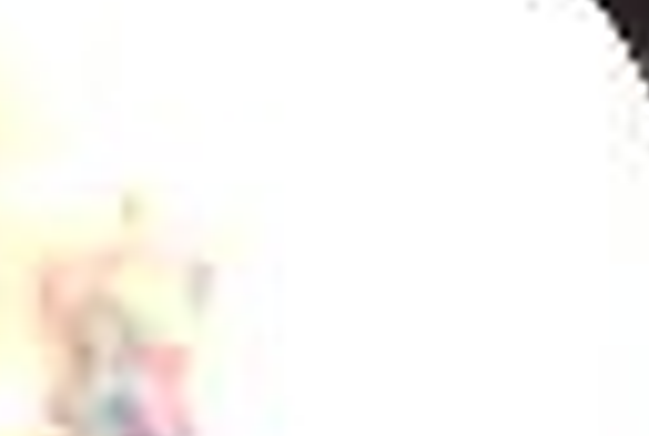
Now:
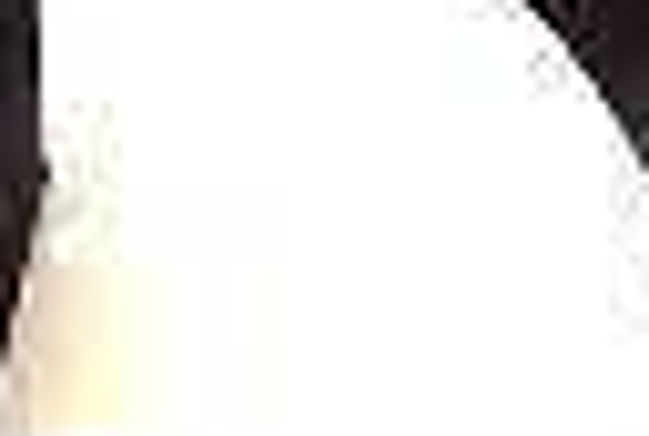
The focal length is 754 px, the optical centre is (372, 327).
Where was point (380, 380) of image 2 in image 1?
[300, 428]
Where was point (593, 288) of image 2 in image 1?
[607, 353]
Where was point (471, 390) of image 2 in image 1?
out of view
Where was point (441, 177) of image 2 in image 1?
[438, 179]
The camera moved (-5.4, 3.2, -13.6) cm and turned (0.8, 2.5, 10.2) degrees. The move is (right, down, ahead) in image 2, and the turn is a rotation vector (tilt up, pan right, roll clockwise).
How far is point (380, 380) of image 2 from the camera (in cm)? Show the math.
In image 1: (300, 428)
Lens distortion: small
With the camera's turn undone = (300, 428) rotated by (-0.8, -2.5, -10.2) degrees = (287, 453)
Parallax in x = 287 − 380 = -93 px
Pixels from centre = 287 − 372 = -85 px
Depth = (focal length × move right − pixels from centre × move ahead) / parallax = (754 × (-5.4) − (-85) × (-13.6)) / (-93) = (-4071.6 − 1156) / (-93) = -5227.6 / (-93) = 56.2 cm
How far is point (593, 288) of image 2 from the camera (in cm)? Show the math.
In image 1: (607, 353)
Lens distortion: small
With the camera's turn undone = (607, 353) rotated by (-0.8, -2.5, -10.2) degrees = (573, 324)
Parallax in y = 324 − 288 = 36 px
Pixels from centre = 324 − 327 = -3 px
Depth = (focal length × move down − pixels from centre × move ahead) / parallax = (754 × 3.2 − (-3) × (-13.6)) / 36 = (2412.8 − 40.8) / 36 = 2372 / 36 = 65.9 cm
